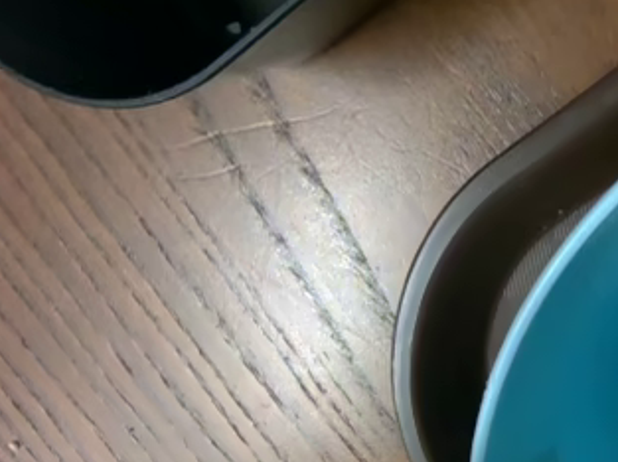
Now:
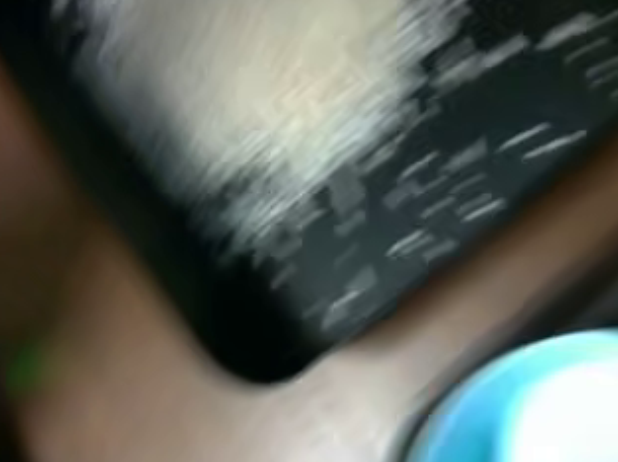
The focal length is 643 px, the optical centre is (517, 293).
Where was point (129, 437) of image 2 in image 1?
out of view
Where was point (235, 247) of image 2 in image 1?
out of view
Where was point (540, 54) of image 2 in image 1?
out of view
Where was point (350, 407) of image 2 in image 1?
[333, 179]
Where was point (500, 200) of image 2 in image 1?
out of view
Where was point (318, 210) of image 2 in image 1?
out of view
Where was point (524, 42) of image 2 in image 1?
out of view
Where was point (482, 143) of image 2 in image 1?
out of view
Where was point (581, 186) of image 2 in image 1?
out of view
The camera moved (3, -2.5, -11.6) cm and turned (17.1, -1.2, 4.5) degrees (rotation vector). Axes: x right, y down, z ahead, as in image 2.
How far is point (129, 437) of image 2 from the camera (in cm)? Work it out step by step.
Same point in image 1: out of view, so can't triangulate
Depth ≈ 25.0 cm
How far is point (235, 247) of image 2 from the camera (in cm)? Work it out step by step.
Same point in image 1: out of view, so can't triangulate
Depth ≈ 24.3 cm
